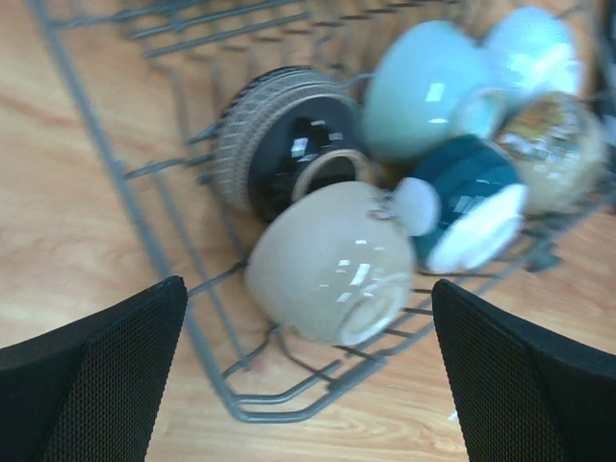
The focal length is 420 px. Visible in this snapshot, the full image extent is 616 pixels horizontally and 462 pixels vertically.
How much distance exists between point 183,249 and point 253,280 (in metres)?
0.076

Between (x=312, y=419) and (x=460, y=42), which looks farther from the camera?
(x=312, y=419)

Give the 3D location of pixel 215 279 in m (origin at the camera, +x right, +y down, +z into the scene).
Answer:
(-0.070, 0.036, 0.312)

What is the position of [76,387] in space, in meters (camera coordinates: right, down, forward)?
(-0.046, 0.031, 0.081)

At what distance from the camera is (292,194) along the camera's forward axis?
0.252 m

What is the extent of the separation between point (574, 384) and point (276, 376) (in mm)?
277

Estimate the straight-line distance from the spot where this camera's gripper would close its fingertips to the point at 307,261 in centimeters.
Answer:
8.8

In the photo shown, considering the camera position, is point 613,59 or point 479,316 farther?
point 613,59

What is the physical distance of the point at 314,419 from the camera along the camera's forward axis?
33.1cm

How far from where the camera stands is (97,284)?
0.921 feet

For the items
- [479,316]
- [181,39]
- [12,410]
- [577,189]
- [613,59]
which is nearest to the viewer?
[12,410]

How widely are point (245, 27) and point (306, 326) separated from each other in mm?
248

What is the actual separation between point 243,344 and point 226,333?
16 millimetres

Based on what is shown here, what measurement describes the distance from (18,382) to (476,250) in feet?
0.949

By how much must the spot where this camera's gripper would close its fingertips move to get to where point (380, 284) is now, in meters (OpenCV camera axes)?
(0.043, 0.011, 0.092)

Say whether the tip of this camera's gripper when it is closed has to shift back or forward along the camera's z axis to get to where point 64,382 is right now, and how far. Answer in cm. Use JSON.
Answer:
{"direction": "back", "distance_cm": 7.2}

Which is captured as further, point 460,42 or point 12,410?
point 460,42

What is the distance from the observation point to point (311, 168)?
9.66 inches

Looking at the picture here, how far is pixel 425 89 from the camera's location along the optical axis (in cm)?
29.8

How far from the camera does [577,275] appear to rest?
0.473 m

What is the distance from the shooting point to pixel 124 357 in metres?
0.101

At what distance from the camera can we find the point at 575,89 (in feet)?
1.208

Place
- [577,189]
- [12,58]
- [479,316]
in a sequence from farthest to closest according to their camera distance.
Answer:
[577,189] > [12,58] > [479,316]

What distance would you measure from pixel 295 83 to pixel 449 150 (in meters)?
0.120

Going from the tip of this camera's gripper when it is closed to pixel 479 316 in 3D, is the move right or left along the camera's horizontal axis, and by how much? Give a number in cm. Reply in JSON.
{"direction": "right", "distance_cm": 4.6}

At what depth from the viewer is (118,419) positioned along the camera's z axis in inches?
3.89

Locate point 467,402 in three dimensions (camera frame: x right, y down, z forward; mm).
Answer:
(45, 48, 116)
